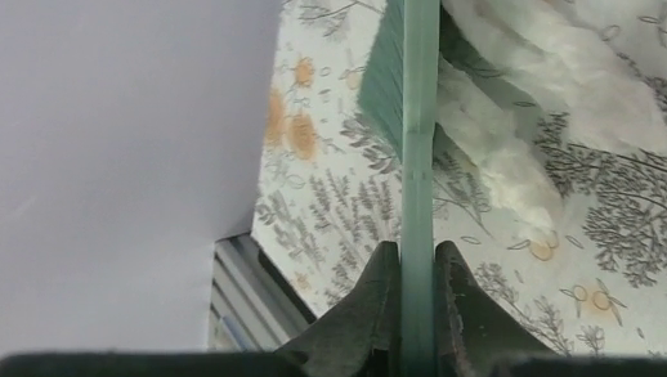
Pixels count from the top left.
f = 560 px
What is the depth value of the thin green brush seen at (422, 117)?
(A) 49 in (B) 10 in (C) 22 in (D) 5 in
D
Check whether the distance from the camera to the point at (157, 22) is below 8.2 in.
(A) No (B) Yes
A
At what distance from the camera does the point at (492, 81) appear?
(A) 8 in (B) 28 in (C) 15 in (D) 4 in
A
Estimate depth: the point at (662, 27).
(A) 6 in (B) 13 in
A
